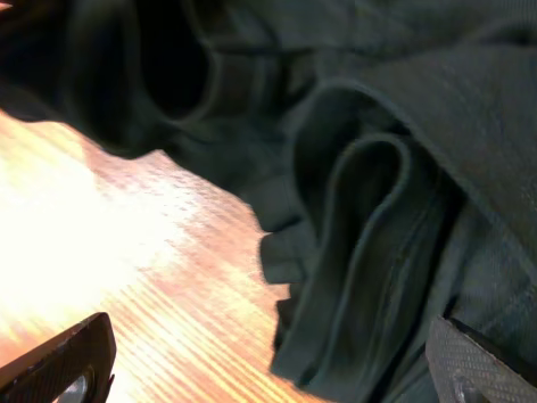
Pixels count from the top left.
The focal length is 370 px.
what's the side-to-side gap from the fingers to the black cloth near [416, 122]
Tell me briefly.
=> Roughly 3.0 centimeters to the right.
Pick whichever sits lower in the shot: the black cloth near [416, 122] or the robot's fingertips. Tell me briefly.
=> The robot's fingertips are lower in the shot.
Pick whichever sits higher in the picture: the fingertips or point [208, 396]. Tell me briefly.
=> The fingertips are higher in the picture.
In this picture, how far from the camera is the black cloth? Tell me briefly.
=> 8.0 centimeters, roughly.
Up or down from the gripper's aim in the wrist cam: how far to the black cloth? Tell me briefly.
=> Looks like 5.3 centimeters up.
